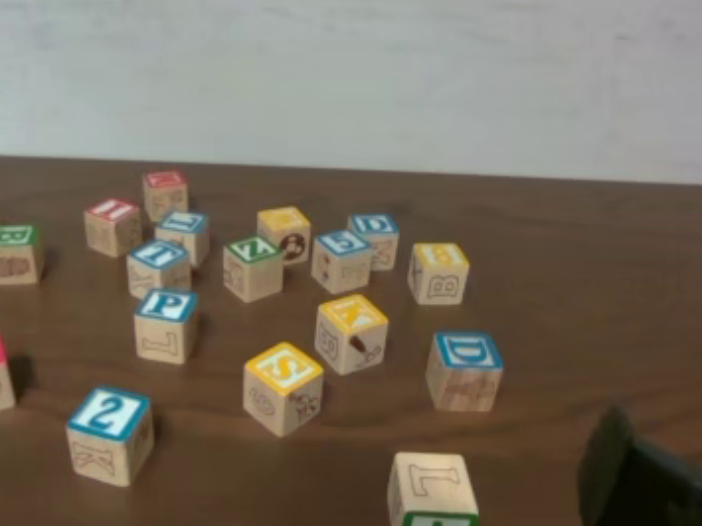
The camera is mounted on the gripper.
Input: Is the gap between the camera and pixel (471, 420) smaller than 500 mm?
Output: yep
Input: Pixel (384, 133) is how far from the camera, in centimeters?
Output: That's 60.1 cm.
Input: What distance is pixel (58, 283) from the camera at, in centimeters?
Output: Around 40.9 cm.
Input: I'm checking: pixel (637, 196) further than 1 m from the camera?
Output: nope
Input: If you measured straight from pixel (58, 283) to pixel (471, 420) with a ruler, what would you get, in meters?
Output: Roughly 0.275 m in a straight line.
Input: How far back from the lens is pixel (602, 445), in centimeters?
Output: Around 9.9 cm.
